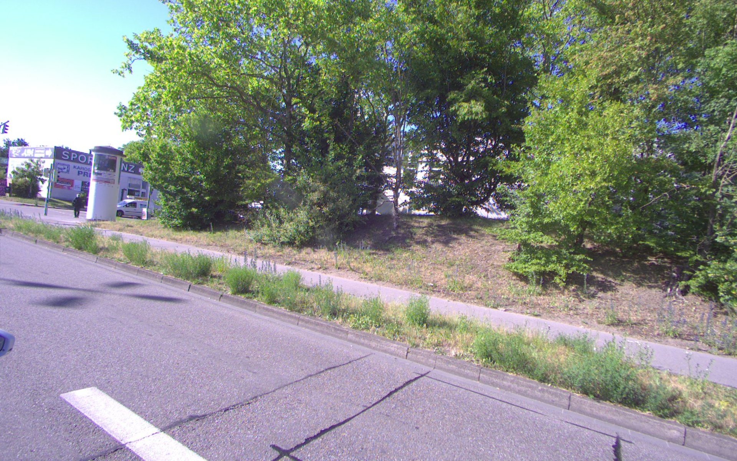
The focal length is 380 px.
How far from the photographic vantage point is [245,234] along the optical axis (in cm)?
1543

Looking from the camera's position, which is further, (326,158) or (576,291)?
(326,158)

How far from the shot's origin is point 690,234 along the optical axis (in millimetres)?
8847

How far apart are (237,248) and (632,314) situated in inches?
475

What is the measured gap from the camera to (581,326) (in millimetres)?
7822

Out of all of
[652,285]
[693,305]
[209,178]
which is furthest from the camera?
[209,178]

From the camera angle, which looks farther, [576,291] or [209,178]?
[209,178]

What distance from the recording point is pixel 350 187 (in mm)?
15035

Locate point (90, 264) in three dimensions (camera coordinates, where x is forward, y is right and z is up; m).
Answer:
(9.70, -7.18, -0.58)

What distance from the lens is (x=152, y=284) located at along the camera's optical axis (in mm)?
8143

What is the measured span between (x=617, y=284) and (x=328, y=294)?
726 cm

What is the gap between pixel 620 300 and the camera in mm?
8845

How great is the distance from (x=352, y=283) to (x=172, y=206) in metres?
11.2

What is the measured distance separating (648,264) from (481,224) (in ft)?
17.6

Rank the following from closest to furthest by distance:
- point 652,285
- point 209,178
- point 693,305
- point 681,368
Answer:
point 681,368
point 693,305
point 652,285
point 209,178

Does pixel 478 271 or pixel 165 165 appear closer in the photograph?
pixel 478 271

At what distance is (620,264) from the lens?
10.2 m

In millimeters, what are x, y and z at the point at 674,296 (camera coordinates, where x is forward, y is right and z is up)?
(8715, 6999, -1226)

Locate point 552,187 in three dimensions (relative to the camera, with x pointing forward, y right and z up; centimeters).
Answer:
(941, 454, 128)

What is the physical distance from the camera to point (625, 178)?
8565 mm

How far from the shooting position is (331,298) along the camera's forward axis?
7182mm

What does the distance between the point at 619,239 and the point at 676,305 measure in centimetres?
199

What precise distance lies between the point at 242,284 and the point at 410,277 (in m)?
4.94
